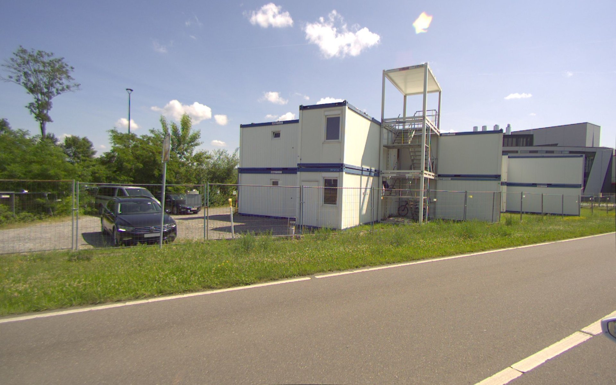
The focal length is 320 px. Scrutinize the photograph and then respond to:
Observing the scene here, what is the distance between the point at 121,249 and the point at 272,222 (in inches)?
327

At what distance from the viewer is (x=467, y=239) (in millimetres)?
9431

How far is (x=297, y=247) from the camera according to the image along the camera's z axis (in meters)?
7.96

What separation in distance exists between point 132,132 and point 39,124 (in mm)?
47958

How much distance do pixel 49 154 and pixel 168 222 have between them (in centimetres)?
1542

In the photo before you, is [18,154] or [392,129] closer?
[392,129]

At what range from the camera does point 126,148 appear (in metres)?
24.0

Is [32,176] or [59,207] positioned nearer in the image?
[59,207]

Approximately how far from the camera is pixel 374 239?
9.10m

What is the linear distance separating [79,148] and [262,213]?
188ft

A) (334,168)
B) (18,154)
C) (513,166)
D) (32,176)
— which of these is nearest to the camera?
(334,168)

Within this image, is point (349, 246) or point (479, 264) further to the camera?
point (349, 246)

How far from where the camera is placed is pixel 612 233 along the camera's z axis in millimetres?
12609

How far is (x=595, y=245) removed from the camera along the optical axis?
9.57 m

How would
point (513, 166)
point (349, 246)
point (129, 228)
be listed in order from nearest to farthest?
1. point (349, 246)
2. point (129, 228)
3. point (513, 166)

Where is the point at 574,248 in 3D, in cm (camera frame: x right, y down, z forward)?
(749, 146, 898)

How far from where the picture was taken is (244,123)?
19.9 metres

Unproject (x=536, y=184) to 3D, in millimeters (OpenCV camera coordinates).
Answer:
(22769, -998, 31745)

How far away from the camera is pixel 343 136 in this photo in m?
14.0

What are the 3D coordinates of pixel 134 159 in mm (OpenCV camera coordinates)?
(-13354, -2534, 23942)

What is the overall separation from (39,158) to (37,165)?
1.53m

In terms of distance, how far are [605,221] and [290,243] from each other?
17444 mm

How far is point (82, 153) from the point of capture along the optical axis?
60.6m
